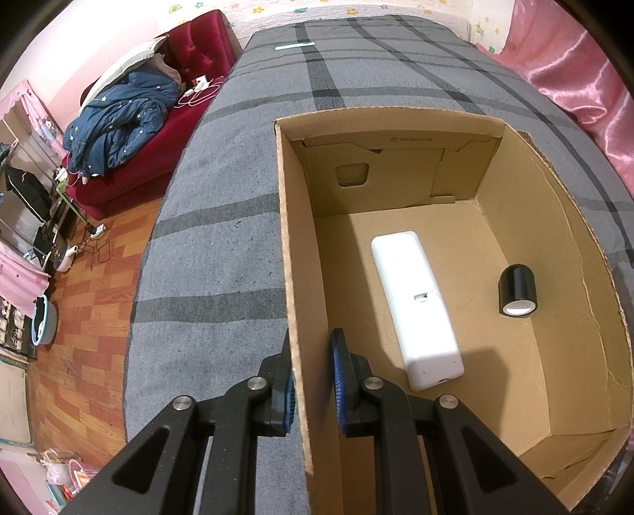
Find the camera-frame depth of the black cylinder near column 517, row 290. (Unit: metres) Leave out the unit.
0.155
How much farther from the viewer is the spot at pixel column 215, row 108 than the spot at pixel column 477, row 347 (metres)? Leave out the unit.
0.260
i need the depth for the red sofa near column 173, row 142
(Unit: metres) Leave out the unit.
0.887
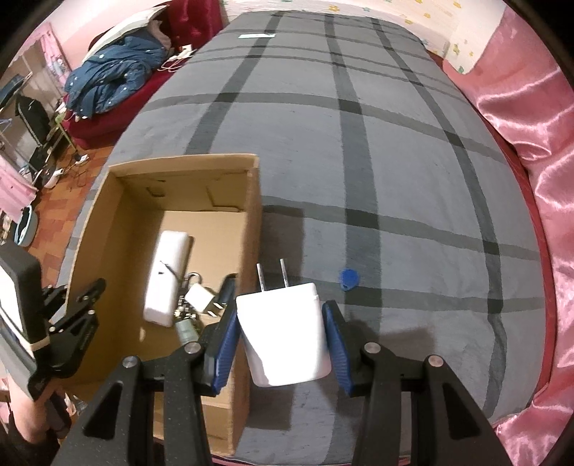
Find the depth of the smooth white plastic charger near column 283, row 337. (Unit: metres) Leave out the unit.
0.099
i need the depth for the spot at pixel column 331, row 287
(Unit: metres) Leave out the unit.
0.287
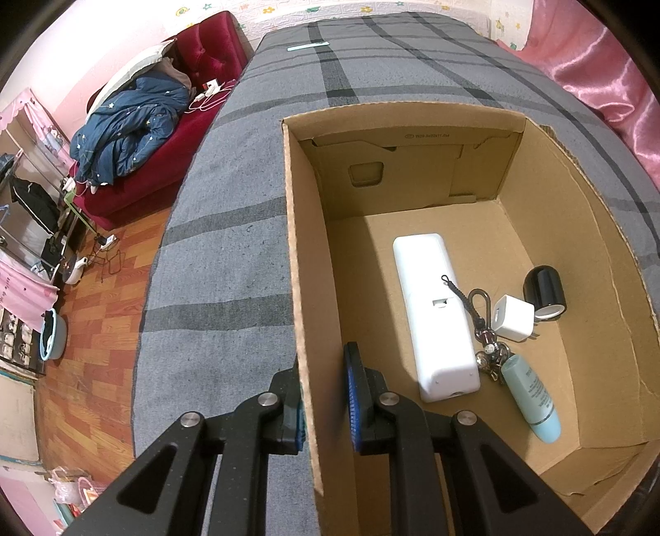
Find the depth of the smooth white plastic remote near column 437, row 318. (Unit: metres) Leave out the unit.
0.170
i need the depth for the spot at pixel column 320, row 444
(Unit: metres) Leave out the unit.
0.069
